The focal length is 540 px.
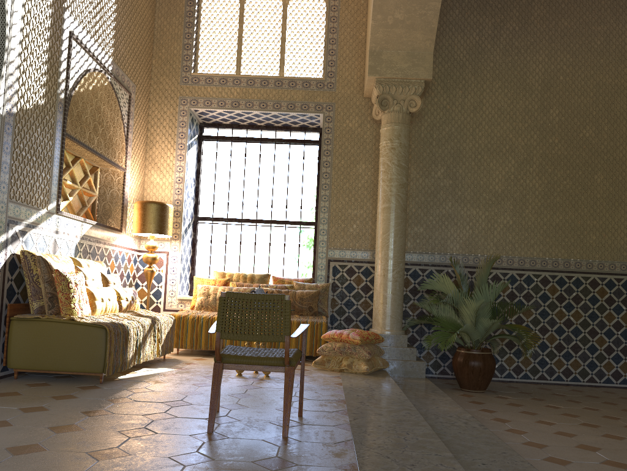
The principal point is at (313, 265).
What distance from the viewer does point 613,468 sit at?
5.41 m

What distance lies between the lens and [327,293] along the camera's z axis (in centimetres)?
1072

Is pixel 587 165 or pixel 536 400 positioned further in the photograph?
pixel 587 165

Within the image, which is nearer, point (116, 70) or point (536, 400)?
point (536, 400)

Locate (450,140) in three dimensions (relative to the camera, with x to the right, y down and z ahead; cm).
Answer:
(285, -260, 1123)

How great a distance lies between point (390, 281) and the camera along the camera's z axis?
401 inches

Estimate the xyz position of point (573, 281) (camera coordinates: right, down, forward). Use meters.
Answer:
(5.28, 0.32, 11.02)

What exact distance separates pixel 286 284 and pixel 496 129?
539 centimetres

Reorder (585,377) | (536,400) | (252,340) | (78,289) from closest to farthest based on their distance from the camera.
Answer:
(252,340), (78,289), (536,400), (585,377)

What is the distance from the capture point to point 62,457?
12.4 feet

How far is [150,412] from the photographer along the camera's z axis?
5.24m

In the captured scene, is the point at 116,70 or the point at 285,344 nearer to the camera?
the point at 285,344

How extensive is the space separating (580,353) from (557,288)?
138 centimetres

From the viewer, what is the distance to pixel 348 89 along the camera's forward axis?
446 inches

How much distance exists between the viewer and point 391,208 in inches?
404

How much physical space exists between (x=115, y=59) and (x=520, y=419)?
8807 millimetres

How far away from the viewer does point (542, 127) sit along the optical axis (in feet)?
36.7

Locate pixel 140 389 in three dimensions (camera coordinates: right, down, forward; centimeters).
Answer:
(-204, 145, 640)

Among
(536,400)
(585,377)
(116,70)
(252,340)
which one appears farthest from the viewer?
(585,377)

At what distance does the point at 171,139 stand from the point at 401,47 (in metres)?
5.01

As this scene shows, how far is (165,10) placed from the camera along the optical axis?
11.5m

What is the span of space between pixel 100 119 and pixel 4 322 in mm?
3961

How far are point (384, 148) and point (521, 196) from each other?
3.12 metres
